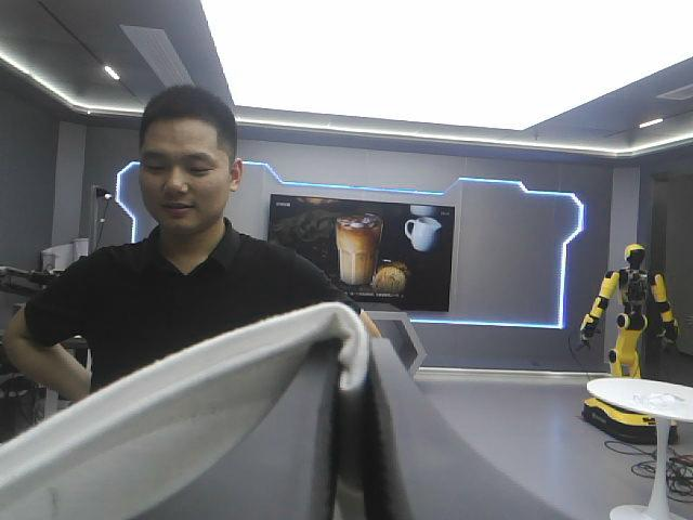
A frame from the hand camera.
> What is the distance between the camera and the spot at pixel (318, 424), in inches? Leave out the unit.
3.3
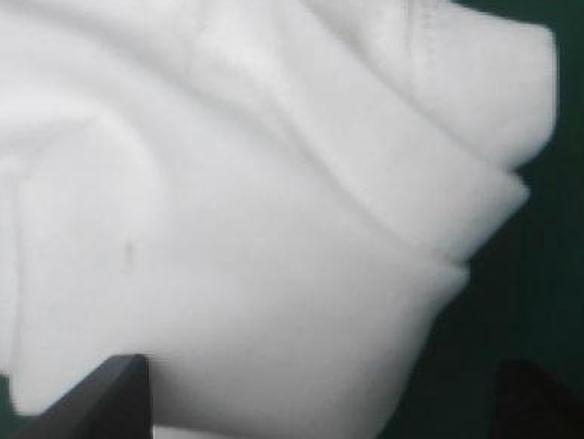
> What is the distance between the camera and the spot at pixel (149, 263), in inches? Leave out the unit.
5.2
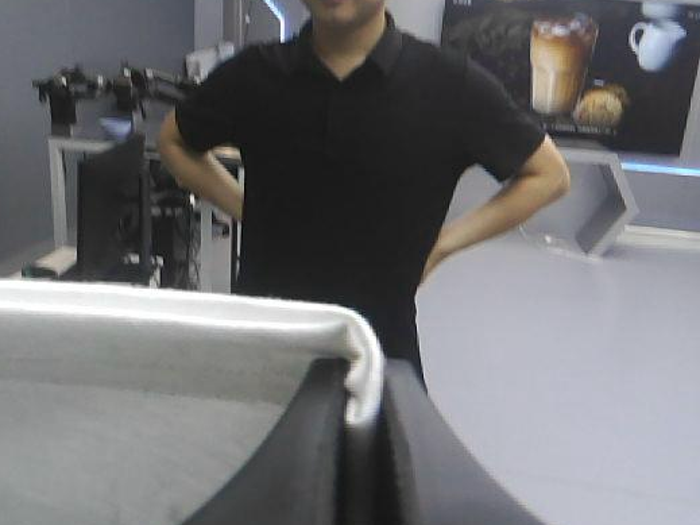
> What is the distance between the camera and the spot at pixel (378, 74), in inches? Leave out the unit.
44.5
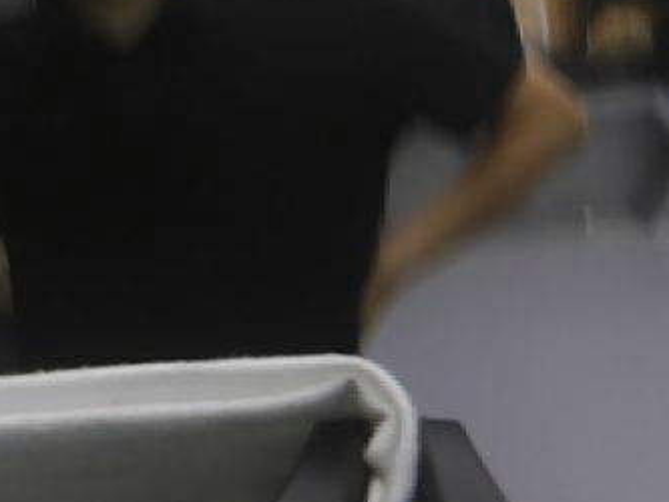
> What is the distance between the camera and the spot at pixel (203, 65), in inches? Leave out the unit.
33.4
